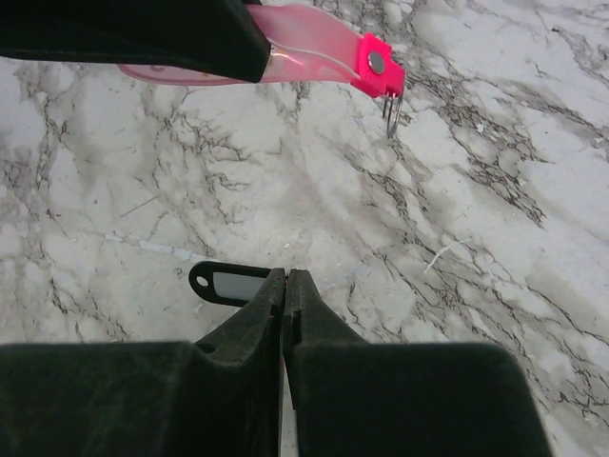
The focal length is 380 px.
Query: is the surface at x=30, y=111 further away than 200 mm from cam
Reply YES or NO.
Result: YES
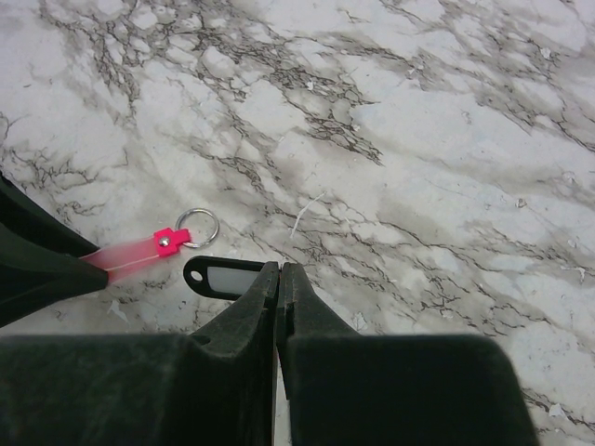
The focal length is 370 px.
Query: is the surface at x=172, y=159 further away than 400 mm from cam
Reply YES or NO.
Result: NO
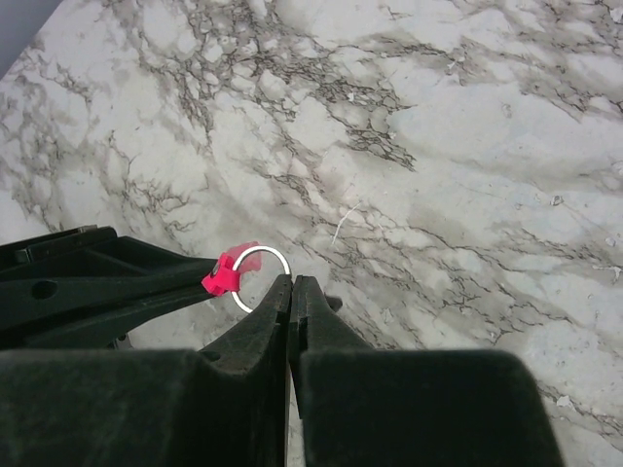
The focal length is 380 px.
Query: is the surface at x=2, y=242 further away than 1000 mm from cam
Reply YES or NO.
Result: NO
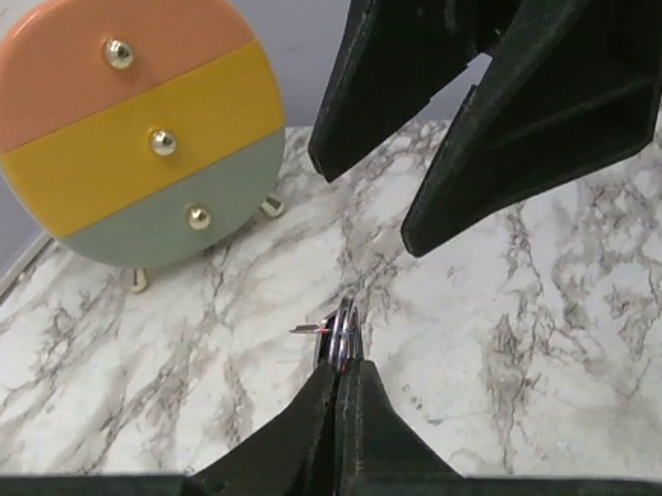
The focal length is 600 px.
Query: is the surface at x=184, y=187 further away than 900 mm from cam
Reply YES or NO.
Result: NO
